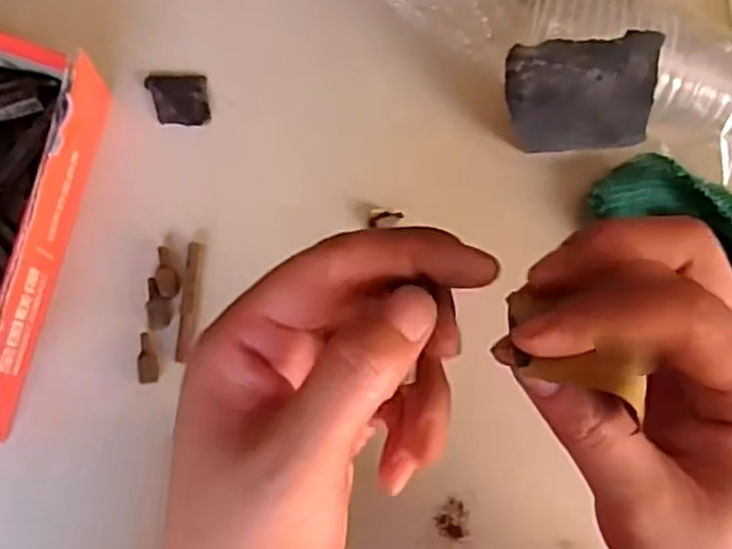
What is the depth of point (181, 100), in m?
0.436
